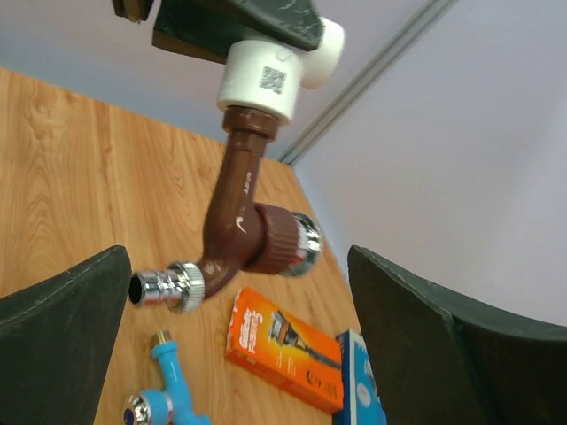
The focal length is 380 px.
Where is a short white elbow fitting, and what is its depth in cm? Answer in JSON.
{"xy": [269, 66], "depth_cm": 16.5}
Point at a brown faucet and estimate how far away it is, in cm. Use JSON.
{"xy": [261, 238], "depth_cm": 17.7}
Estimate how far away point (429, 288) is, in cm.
9.8
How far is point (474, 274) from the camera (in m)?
0.59
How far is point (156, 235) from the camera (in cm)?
51.0
